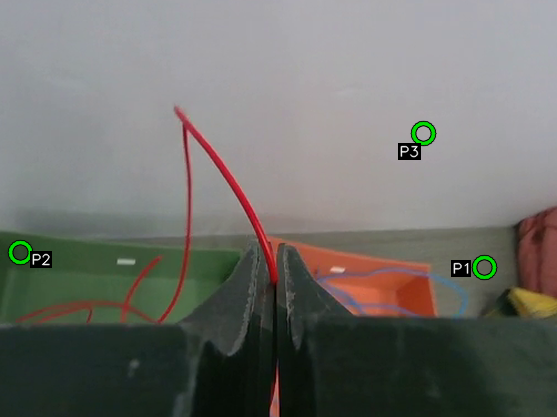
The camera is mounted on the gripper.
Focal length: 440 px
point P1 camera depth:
22.0 inches
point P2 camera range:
13.0 inches
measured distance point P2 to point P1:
20.4 inches
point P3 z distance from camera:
13.9 inches
